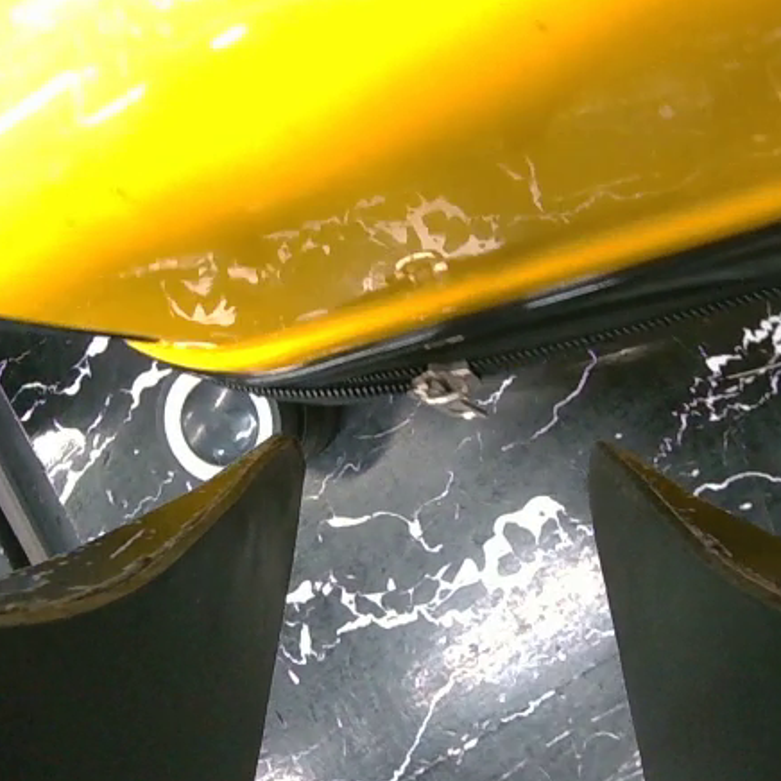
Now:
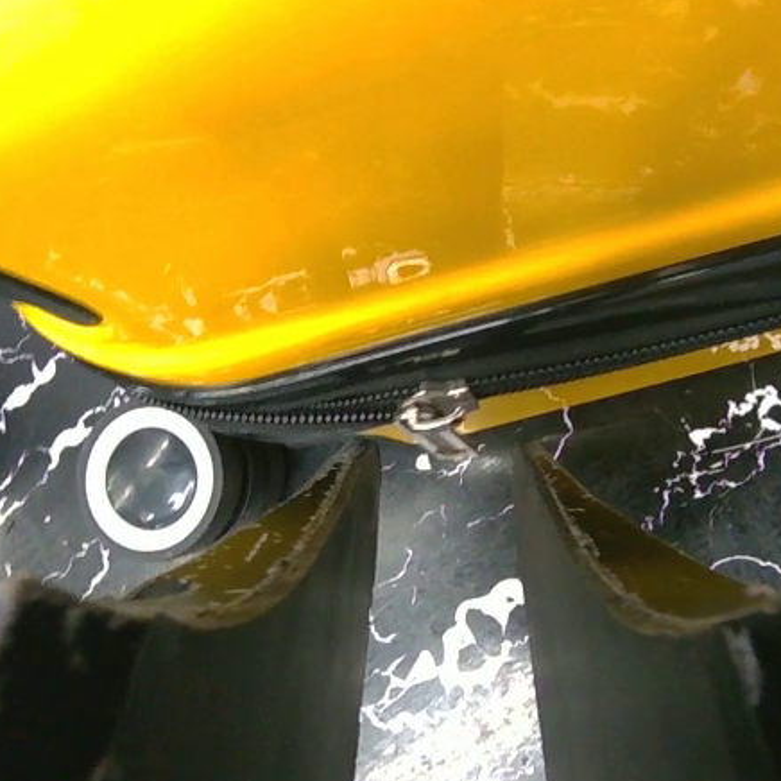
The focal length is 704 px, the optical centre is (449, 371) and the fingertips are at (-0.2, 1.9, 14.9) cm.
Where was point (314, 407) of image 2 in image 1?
[341, 383]
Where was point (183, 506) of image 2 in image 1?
[248, 444]
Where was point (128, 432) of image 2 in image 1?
[195, 381]
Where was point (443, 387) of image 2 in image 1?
[448, 368]
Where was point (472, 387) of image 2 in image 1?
[474, 367]
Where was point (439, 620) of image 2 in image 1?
[480, 532]
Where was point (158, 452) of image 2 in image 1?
[224, 398]
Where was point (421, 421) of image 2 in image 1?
[431, 396]
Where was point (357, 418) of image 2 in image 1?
[375, 390]
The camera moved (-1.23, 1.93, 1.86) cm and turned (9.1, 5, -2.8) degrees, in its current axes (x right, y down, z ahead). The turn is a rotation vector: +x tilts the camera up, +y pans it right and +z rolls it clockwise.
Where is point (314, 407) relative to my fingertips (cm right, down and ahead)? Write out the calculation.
Same point in image 1: (341, 383)
Lens distortion: small
With the camera's turn undone = (341, 383) rotated by (-9.1, -5, 2.8) degrees = (272, 490)
Parallax in y = 490 - 407 = 83 px
Pixels from centre = 490 - 371 = 119 px
Depth = (focal length * move down - pixels from centre * move ahead) / parallax = (704 * 1.93 - 119 * 1.86) / 83 = (1358.72 - 221.34) / 83 = 1137.38 / 83 = 13.7 cm
Right of the camera = (x - centre x) * depth / focal length = (314 - 449) * 13.7 / 704 = -2.6 cm
Down from the camera = (y - centre y) * depth / focal length = (407 - 371) * 13.7 / 704 = 0.7 cm
From the fingertips = (right, down, depth) - fingertips = (-2.6, 0.7, 13.7) - (-0.2, 1.9, 14.9) = (-2.4, -1.2, -1.2) cm
Between the fingers? maybe
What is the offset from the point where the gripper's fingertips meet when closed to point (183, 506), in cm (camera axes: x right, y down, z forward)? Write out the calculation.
Same point in image 1: (248, 444)
Lens distortion: small
With the camera's turn undone = (248, 444) rotated by (-9.1, -5, 2.8) degrees = (166, 552)
Parallax in y = 552 - 506 = 46 px
Pixels from centre = 552 - 371 = 181 px
Depth = (focal length * move down - pixels from centre * move ahead) / parallax = (704 * 1.93 - 181 * 1.86) / 46 = (1358.72 - 336.66) / 46 = 1022.06 / 46 = 22.2 cm
Right of the camera = (x - centre x) * depth / focal length = (183 - 449) * 22.2 / 704 = -8.4 cm
Down from the camera = (y - centre y) * depth / focal length = (506 - 371) * 22.2 / 704 = 4.3 cm
From the fingertips = (right, down, depth) - fingertips = (-8.4, 4.3, 22.2) - (-0.2, 1.9, 14.9) = (-8.2, 2.4, 7.3) cm
Between the fingers? no
